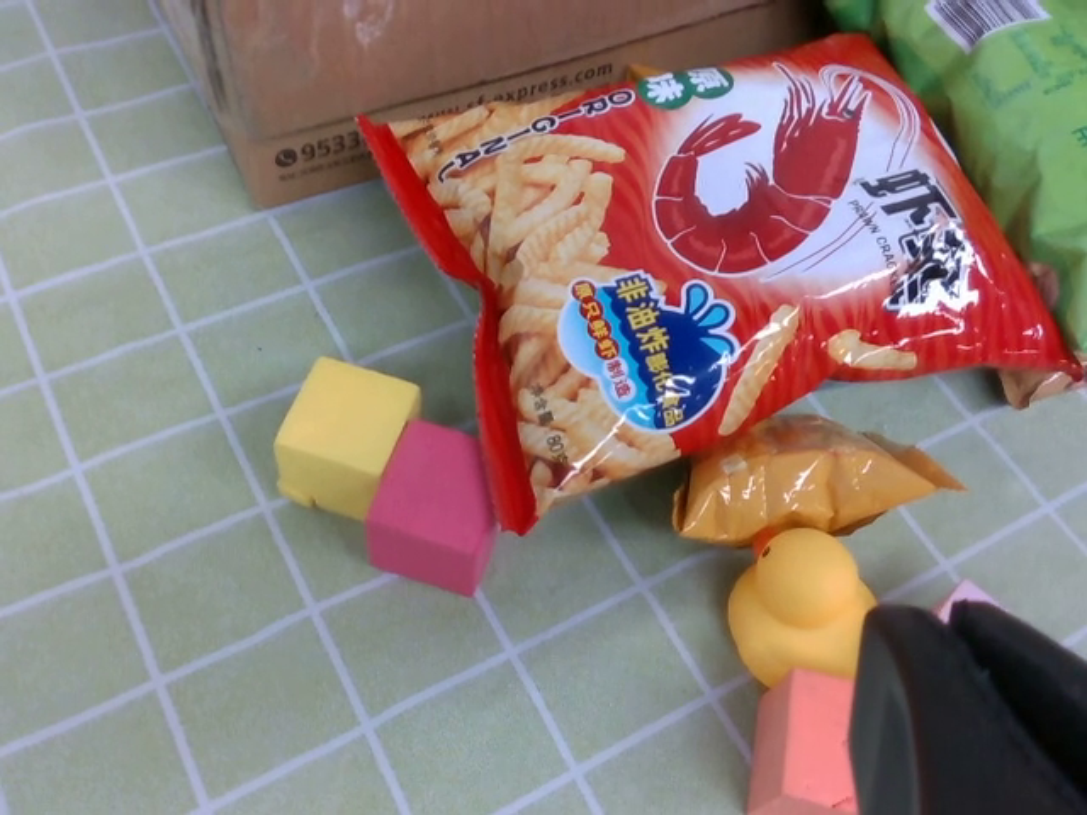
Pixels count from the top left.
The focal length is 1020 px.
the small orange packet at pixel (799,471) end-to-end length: 8.3 centimetres
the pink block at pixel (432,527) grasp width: 3.8 centimetres
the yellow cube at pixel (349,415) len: 5.2 centimetres
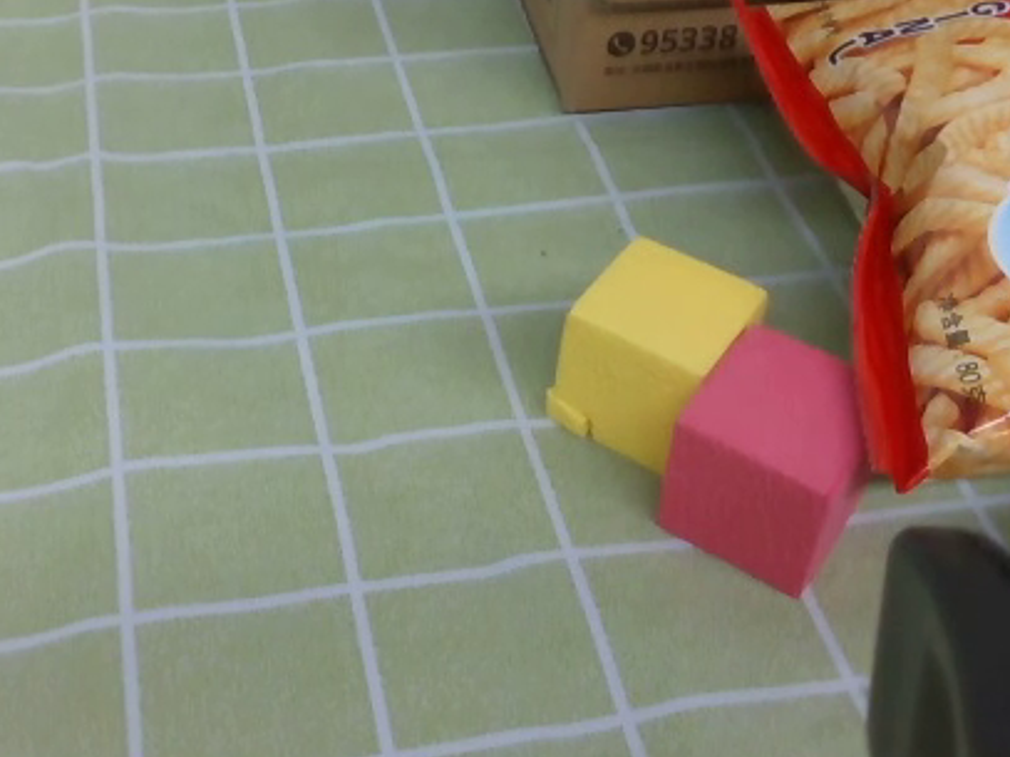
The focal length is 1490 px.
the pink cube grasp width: 4.0 centimetres
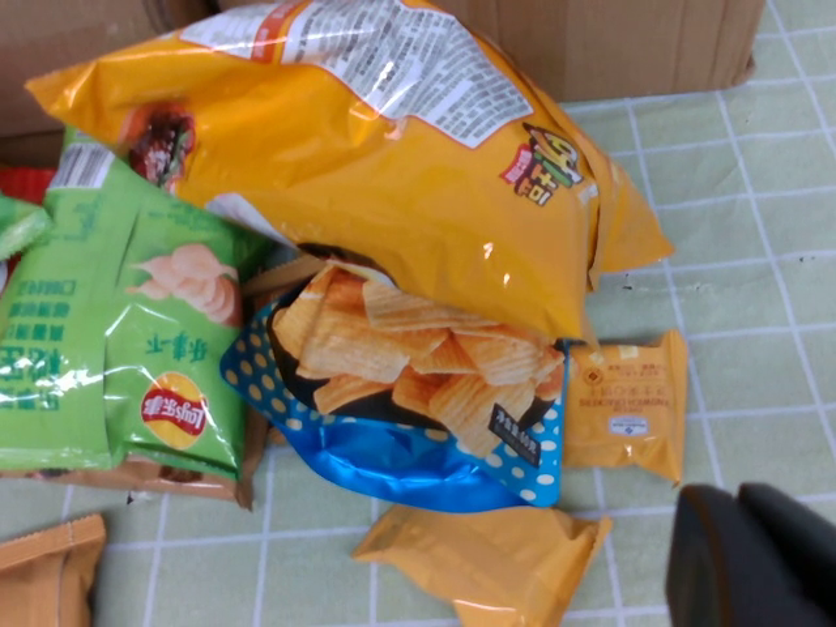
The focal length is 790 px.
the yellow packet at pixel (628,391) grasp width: 4.7 centimetres
